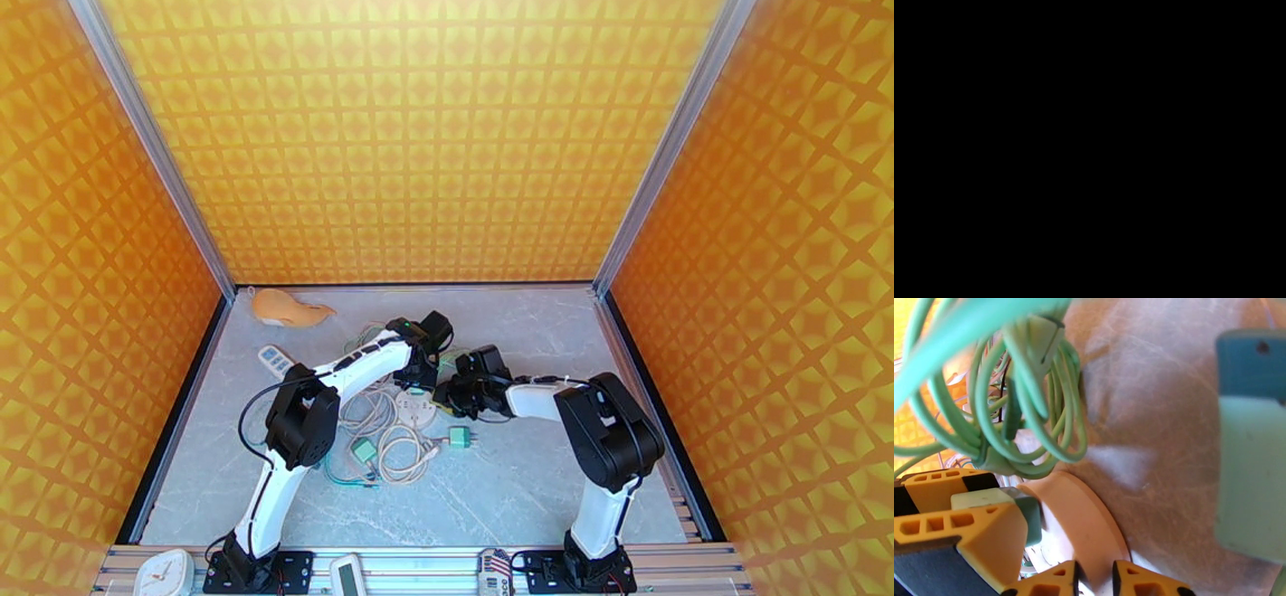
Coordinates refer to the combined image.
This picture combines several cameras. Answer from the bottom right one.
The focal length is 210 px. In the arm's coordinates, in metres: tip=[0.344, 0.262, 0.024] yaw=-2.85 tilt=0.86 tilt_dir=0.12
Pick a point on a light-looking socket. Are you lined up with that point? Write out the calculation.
Light-looking socket: at (1075, 518)
Where the gripper would land, going straight down: (1101, 560)
Gap right in the image ≈ -0.017 m
Gap up in the image ≈ 0.018 m
Image right, in the arm's axes = (cos(yaw), sin(yaw)) = (cos(-2.85), sin(-2.85)) = (-0.958, -0.287)
Image up, in the arm's axes = (-sin(yaw), cos(yaw)) = (0.287, -0.958)
Move = gap right × image right + gap up × image up = -0.017 × (-0.958, -0.287) + 0.018 × (0.287, -0.958) = (0.021, -0.012) m
Target = tip + move = (0.344, 0.262) + (0.021, -0.012) = (0.365, 0.250) m
Distance to move = √(0.021² + (-0.012)²) = 0.024 m
Lined up (within 0.02 m)? 0.024 ≥ 0.02, so no
